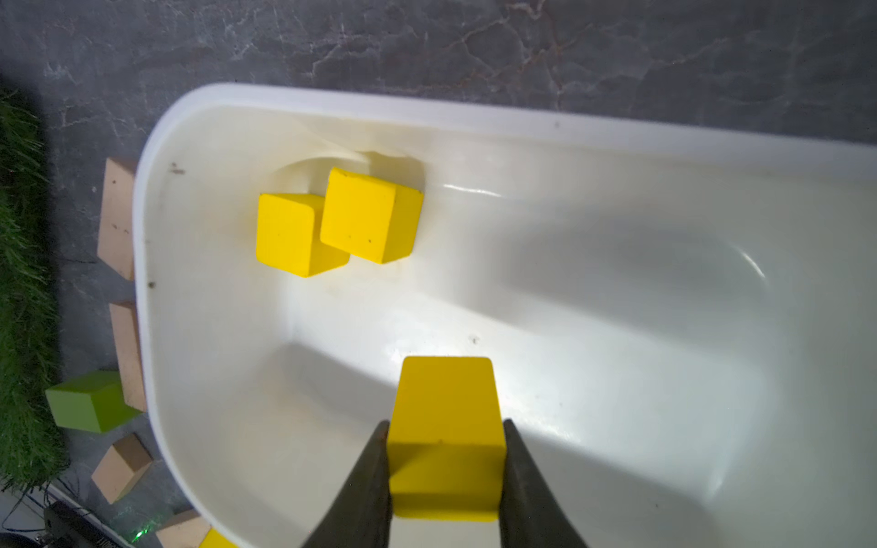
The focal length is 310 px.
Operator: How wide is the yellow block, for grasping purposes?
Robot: 0.030 m.
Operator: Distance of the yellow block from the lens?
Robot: 0.089 m.
